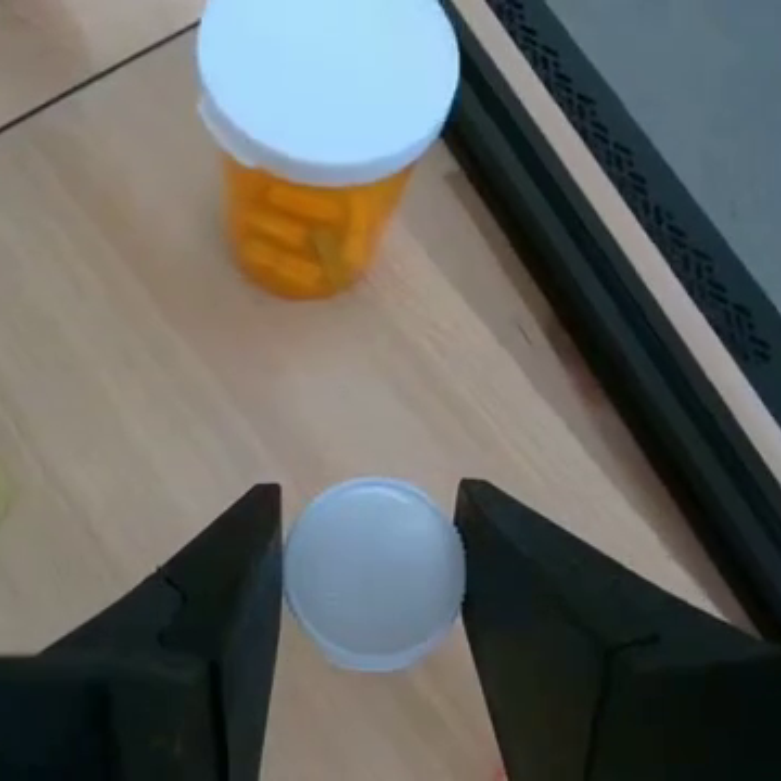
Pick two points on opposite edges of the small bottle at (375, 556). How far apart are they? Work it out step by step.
Actual size ≈ 2.7 cm
Opposite edges: (375, 478), (375, 671)
Size in the image = 671 - 478 = 193 px
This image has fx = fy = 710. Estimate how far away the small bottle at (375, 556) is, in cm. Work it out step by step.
Depth = focal length * actual size / size in the image = 710 * 2.7 / 193 = 9.9 cm
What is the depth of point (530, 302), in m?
0.23
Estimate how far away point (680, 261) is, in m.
0.55
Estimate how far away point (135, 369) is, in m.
0.17
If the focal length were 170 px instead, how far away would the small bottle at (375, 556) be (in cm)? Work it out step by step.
Depth = focal length * actual size / size in the image = 170 * 2.7 / 193 = 2.4 cm
